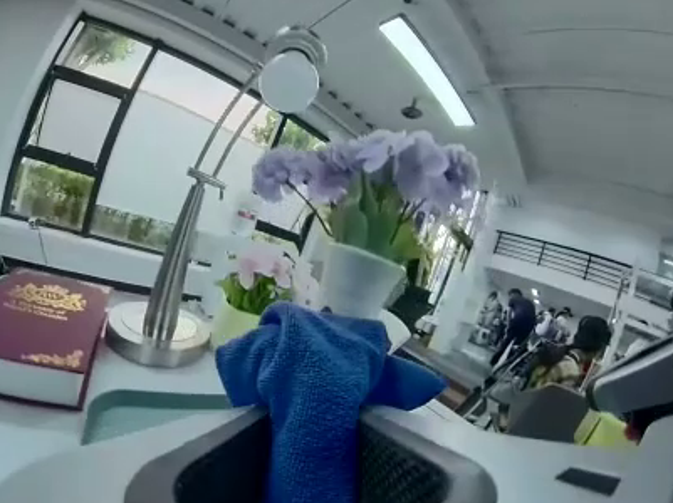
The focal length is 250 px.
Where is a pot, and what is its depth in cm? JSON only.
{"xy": [361, 279], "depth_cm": 15.8}
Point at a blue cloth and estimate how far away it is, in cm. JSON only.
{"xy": [314, 426], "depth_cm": 8.1}
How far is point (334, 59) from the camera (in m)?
2.044
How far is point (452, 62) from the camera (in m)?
1.484
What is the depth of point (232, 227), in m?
2.403
